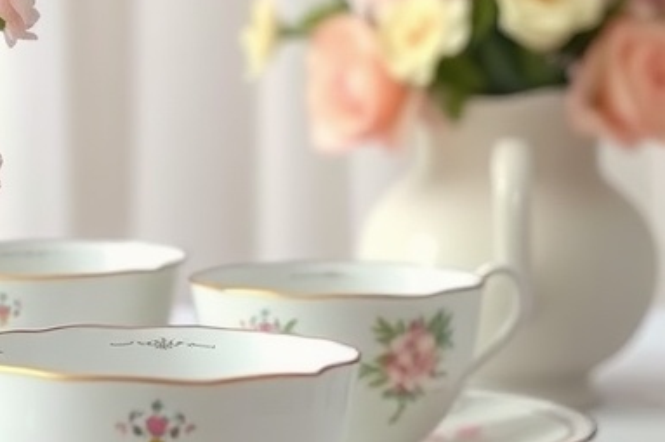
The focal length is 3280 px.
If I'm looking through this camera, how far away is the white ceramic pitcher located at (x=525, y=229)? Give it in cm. roughly 113.1 cm
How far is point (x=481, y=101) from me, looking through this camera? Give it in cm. roughly 118.4 cm
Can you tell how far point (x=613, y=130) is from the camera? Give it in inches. roughly 46.3 in
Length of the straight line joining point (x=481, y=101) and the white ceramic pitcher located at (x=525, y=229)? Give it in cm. roughly 6.9 cm
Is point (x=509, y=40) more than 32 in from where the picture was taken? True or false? true
